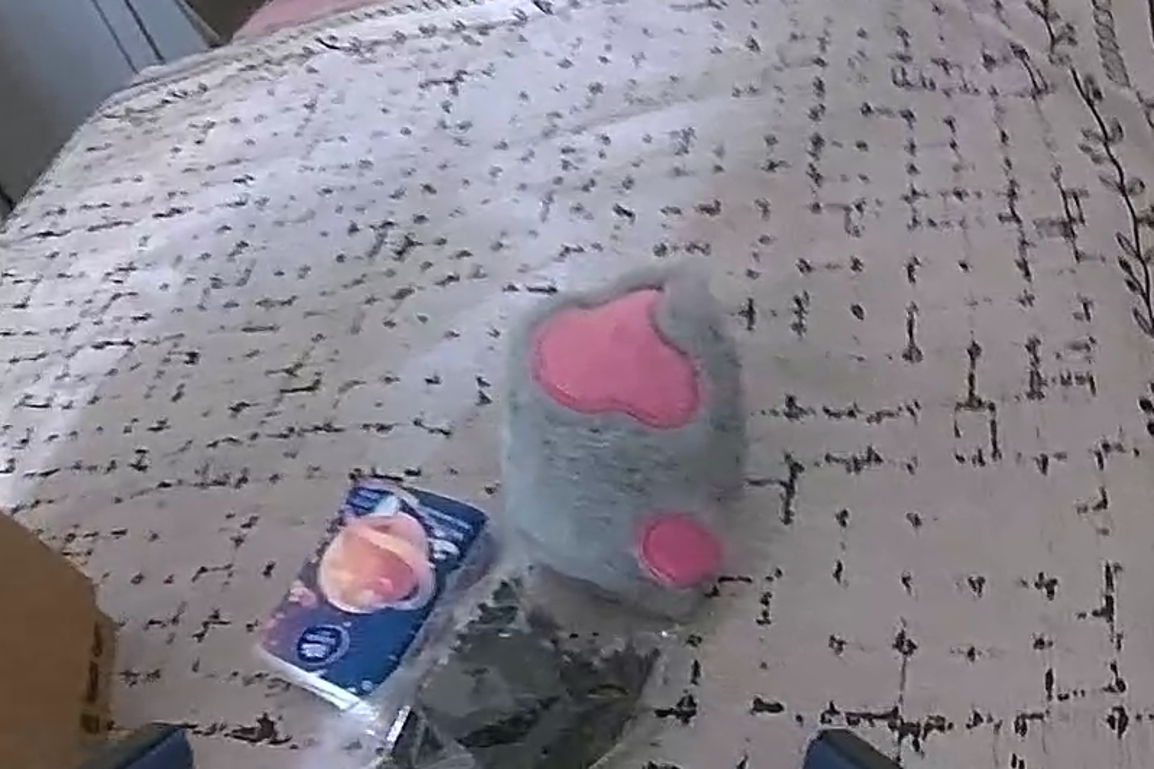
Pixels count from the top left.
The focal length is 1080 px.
Based on the photo, the length of the small printed tissue pack is estimated at 7.4 cm.
The z-distance from the camera to the small printed tissue pack is 33.9 cm.
